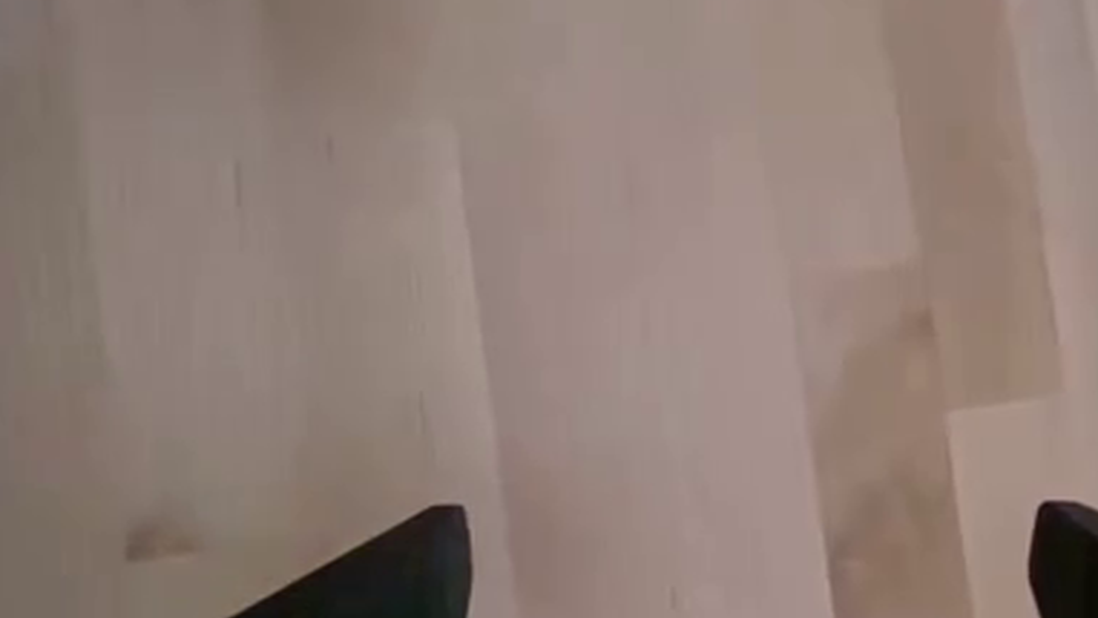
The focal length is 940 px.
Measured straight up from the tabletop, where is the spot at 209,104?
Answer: 0.0 cm
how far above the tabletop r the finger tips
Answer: 15.6 cm
